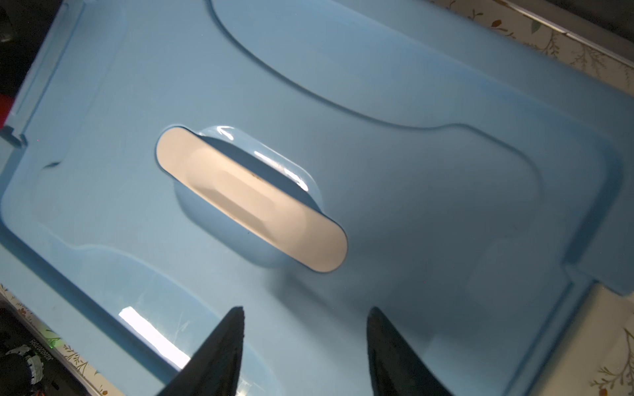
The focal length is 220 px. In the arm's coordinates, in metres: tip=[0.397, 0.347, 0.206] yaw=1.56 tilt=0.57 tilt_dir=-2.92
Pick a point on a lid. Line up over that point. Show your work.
Lid: pixel (421, 141)
Going straight down, the gripper lands at: (307, 304)
Offset right in the image ≈ 0.053 m
Offset up in the image ≈ 0.073 m
Image right, in the arm's axes = (cos(yaw), sin(yaw)) = (cos(1.56), sin(1.56)) = (0.011, 1.000)
Image up, in the arm's axes = (-sin(yaw), cos(yaw)) = (-1.000, 0.011)
Move = offset right × image right + offset up × image up = 0.053 × (0.011, 1.000) + 0.073 × (-1.000, 0.011) = (-0.072, 0.054) m
Goal = tip + move = (0.397, 0.347) + (-0.072, 0.054) = (0.325, 0.401) m
Length of the move = √((-0.072)² + 0.054²) = 0.090 m
Lined up already (within 0.02 m)? 0.090 ≥ 0.02, so no
